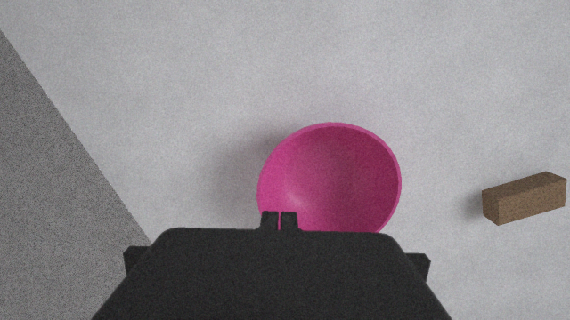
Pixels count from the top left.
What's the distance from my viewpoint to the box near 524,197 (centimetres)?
Roughly 27.7 centimetres.

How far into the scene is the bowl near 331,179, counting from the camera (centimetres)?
Roughly 27.8 centimetres.

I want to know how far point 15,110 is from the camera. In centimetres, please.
Roughly 85.9 centimetres.

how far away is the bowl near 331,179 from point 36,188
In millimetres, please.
Roughly 1179 millimetres.

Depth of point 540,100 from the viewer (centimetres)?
Roughly 26.5 centimetres.

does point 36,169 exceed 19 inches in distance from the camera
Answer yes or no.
Yes.

